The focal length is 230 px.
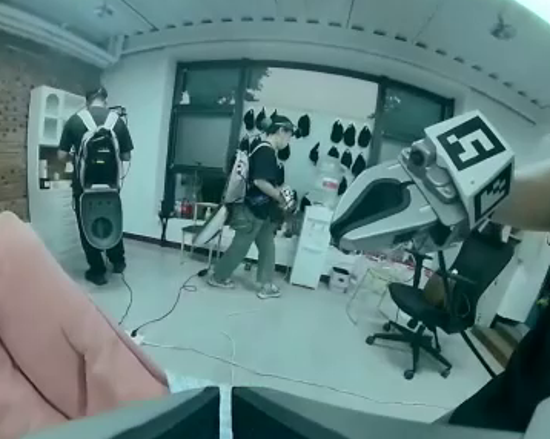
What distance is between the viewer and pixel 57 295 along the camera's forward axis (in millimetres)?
270

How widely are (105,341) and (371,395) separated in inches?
55.22

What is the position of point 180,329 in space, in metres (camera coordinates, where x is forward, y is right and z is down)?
(1.290, -0.595, 0.701)

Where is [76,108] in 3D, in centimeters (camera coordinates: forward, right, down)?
(209.6, -222.1, -148.1)

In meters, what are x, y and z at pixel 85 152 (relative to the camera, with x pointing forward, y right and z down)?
(1.340, -1.310, -0.558)

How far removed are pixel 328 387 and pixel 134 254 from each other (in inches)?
95.64

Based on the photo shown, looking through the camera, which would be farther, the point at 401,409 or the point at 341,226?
the point at 401,409

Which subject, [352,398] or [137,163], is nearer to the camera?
[352,398]

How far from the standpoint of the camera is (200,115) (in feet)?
9.583

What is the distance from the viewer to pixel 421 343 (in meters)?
1.526

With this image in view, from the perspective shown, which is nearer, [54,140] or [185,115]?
[54,140]

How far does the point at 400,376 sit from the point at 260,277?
138.6 cm

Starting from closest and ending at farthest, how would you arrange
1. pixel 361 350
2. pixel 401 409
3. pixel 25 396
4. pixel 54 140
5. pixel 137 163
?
1. pixel 25 396
2. pixel 401 409
3. pixel 361 350
4. pixel 54 140
5. pixel 137 163

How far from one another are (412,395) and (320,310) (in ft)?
3.315

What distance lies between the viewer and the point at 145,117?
2690 mm

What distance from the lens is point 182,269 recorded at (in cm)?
224.2

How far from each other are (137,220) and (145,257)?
737mm

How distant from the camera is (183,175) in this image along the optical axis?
3.015 meters

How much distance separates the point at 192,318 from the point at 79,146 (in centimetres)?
153.6

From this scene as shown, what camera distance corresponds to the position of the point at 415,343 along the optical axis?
4.923 feet

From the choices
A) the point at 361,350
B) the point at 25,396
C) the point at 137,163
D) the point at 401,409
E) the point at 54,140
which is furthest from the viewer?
the point at 137,163

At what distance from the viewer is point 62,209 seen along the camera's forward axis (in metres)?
1.908

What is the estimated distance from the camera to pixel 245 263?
8.892 feet
